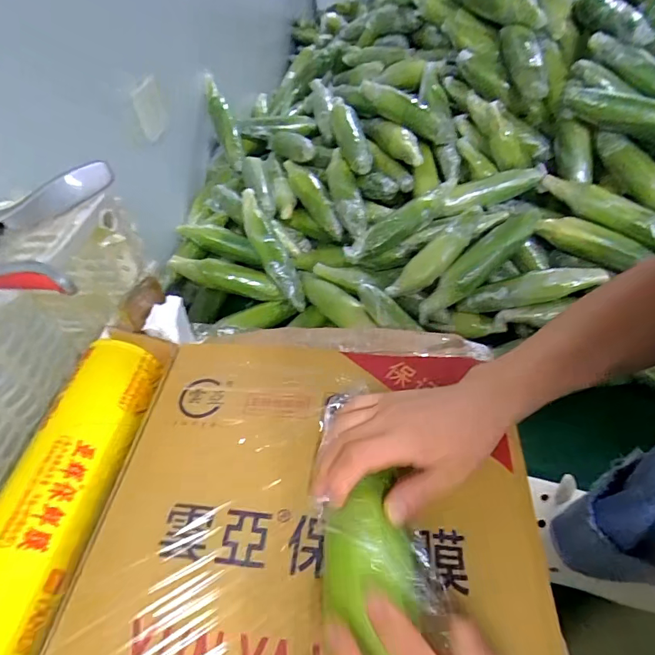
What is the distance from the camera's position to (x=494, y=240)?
763 mm

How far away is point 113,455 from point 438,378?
30.8 centimetres

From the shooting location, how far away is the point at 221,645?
0.920 feet

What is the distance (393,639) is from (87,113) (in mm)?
1190

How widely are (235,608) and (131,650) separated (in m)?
0.068

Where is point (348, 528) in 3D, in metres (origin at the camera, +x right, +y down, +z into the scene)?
(0.014, 0.127, 0.276)

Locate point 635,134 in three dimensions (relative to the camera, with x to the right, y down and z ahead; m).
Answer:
(0.525, -0.328, 0.745)

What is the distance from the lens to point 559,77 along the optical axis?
845 mm

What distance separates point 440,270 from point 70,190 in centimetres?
55.7

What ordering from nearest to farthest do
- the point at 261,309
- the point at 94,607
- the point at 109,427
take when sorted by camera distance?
the point at 94,607 < the point at 109,427 < the point at 261,309

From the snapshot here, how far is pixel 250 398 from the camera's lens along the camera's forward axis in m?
0.407

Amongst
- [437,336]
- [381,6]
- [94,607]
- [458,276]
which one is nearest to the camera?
[94,607]

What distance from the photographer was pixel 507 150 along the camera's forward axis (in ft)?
2.711

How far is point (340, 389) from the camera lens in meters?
0.412

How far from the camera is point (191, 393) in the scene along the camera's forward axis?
0.417 m

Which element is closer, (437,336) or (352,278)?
(437,336)

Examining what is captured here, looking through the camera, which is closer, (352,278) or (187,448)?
(187,448)

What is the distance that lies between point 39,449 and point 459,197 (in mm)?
750

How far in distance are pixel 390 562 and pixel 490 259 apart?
61.2 cm

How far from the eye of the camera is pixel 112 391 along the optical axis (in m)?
0.437

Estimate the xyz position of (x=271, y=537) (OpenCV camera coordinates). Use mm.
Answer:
(-42, 156, 325)

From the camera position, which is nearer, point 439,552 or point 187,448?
point 439,552

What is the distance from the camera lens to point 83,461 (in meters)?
0.386
